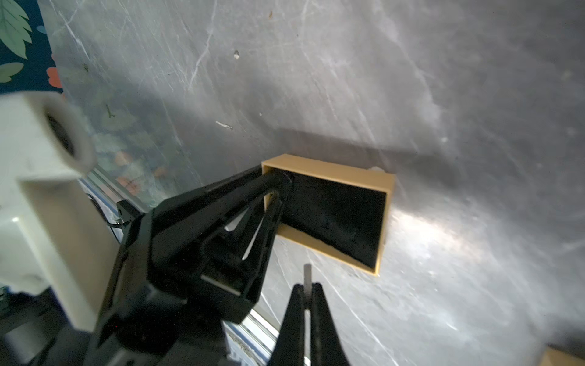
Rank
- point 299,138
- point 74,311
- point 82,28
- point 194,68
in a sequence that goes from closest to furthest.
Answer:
point 74,311, point 299,138, point 194,68, point 82,28

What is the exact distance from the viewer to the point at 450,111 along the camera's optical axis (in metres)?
0.096

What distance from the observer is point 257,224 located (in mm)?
144

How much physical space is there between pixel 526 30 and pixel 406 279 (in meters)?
0.127

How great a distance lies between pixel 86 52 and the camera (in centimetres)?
25.0

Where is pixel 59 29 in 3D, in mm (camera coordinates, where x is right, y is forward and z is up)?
(-316, 268, 181)

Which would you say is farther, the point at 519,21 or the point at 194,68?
the point at 194,68

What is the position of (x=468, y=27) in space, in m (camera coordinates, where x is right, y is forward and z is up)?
(0.069, 0.085, 0.058)

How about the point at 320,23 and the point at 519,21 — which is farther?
the point at 320,23

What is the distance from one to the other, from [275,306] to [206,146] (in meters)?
0.166

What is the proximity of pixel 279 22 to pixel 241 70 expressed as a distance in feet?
0.133

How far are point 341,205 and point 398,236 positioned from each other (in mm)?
39

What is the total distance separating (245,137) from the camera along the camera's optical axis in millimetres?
165

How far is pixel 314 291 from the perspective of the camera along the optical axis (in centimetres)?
8.8

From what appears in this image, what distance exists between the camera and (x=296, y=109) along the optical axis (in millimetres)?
135

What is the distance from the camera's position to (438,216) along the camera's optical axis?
0.112 meters

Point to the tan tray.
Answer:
(329, 171)

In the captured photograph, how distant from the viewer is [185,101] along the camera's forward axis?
188 mm
